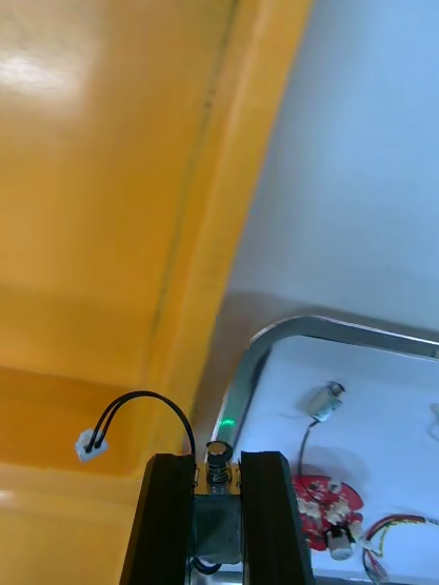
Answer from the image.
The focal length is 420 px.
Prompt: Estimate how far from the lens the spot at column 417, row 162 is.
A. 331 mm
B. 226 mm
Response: B

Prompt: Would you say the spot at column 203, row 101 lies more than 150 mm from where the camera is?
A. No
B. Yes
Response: B

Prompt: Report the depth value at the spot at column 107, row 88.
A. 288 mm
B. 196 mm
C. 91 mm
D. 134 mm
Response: B

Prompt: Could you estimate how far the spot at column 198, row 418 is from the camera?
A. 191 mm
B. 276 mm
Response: B

